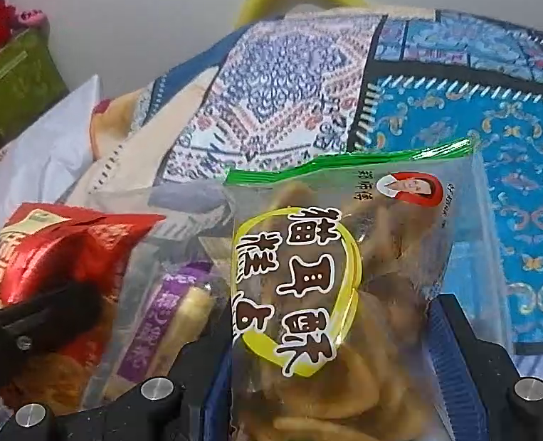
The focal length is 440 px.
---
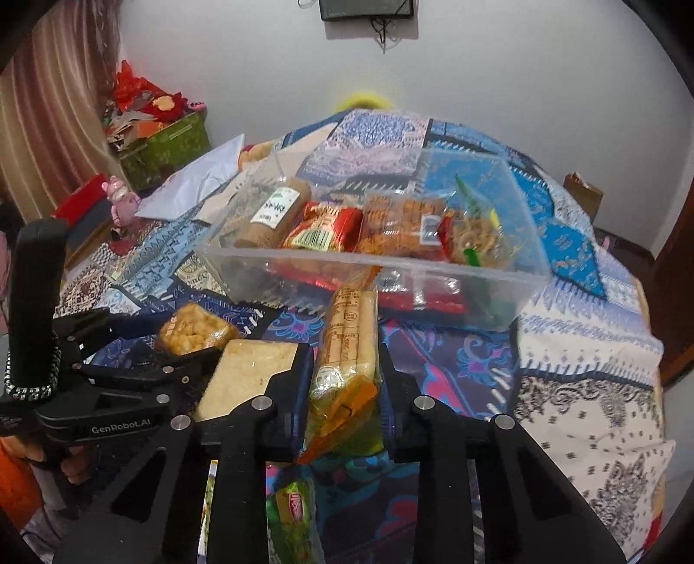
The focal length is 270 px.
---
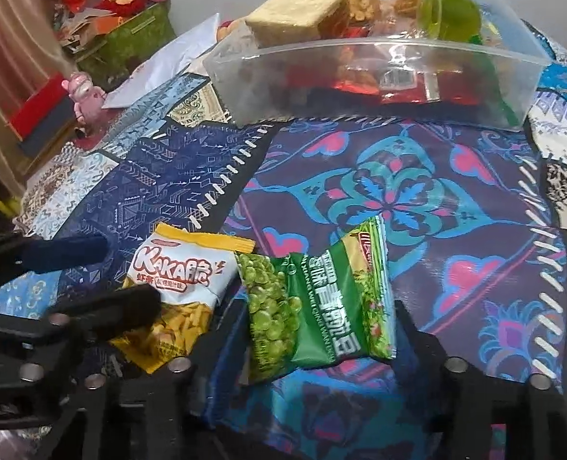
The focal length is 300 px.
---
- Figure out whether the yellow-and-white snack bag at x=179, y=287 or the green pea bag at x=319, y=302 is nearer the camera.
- The green pea bag
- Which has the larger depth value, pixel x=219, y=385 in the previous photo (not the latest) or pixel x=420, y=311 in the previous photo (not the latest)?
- Pixel x=420, y=311 in the previous photo (not the latest)
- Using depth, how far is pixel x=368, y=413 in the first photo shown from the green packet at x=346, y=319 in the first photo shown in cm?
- Approximately 2.3 centimetres
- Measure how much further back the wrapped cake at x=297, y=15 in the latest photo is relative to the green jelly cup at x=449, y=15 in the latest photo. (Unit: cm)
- Approximately 3.8 centimetres
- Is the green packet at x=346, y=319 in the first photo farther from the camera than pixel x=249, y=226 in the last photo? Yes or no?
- No
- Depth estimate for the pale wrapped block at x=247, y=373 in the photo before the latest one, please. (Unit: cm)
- Approximately 14.5 centimetres
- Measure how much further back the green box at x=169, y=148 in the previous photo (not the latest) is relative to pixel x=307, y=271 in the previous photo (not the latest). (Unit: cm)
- Approximately 92.2 centimetres
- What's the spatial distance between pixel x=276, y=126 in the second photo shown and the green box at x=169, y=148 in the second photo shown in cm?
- Approximately 61.5 centimetres
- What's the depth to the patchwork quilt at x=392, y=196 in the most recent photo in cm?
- Approximately 16.0 centimetres
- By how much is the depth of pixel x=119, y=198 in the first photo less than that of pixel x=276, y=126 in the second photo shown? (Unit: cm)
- 87.4 centimetres
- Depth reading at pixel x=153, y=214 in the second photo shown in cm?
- Approximately 69.8 centimetres
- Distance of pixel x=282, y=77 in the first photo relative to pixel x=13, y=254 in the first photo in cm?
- Approximately 32.9 centimetres
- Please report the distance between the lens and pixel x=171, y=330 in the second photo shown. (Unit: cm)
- Approximately 18.6 centimetres
